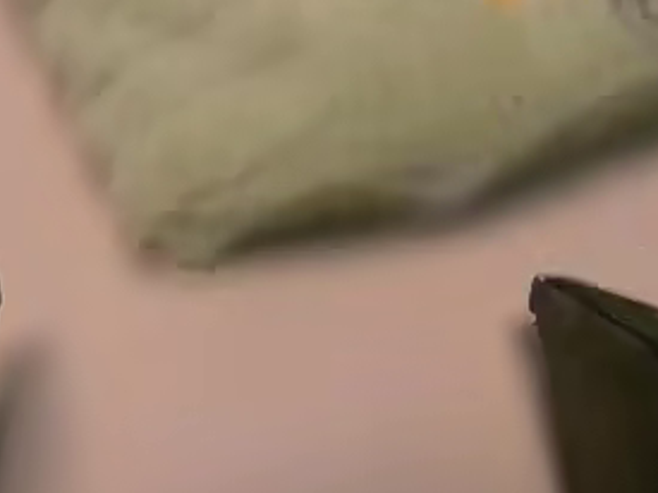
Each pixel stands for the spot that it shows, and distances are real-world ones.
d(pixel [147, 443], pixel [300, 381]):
0.025 metres
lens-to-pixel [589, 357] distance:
0.113 metres
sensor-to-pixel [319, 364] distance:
0.147 metres
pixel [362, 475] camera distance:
0.134 metres
